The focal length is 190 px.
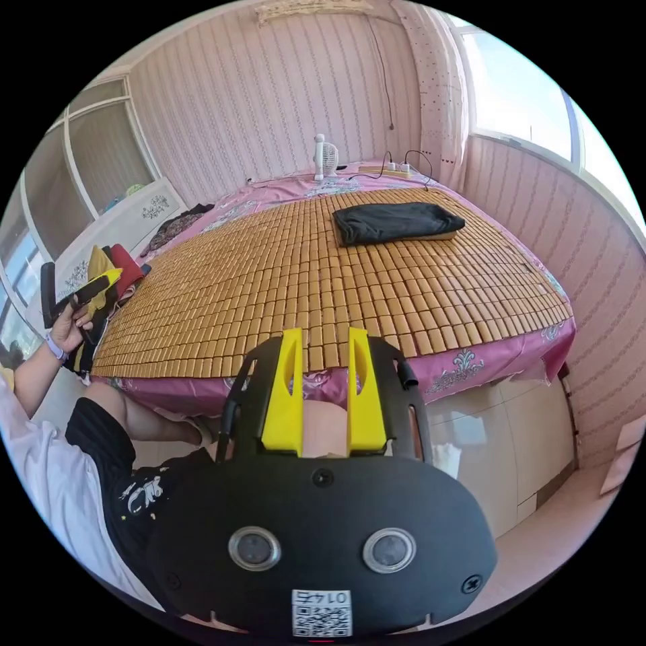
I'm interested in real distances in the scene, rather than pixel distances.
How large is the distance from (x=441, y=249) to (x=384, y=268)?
177 millimetres

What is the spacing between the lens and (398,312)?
30.9cm

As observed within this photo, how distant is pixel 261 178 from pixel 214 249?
58.05 inches

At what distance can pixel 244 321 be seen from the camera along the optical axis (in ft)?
1.199

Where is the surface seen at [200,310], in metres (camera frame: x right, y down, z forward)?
(-0.313, -0.047, 0.423)

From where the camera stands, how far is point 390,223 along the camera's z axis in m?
0.452

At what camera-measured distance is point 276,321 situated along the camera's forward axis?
0.350 metres

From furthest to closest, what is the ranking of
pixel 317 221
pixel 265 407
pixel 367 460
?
pixel 317 221 → pixel 265 407 → pixel 367 460

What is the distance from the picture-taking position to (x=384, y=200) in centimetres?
62.8

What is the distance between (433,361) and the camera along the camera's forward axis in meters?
0.270

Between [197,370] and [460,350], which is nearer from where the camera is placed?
[460,350]

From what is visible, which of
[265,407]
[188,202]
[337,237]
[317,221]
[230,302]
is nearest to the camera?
[265,407]

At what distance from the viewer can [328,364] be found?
0.926 feet

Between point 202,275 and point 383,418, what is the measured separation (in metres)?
0.666

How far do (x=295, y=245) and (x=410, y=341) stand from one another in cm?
40.9

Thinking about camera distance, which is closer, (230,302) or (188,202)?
(230,302)

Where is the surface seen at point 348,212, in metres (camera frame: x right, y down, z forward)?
(0.082, -0.368, 0.527)

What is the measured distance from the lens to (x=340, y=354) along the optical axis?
0.287 metres

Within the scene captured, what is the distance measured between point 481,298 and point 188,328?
0.651 m

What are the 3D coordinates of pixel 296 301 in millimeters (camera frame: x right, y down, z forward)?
(-53, -54, 370)

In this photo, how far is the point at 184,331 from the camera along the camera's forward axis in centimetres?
39.0

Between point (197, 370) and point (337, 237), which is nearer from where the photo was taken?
point (197, 370)
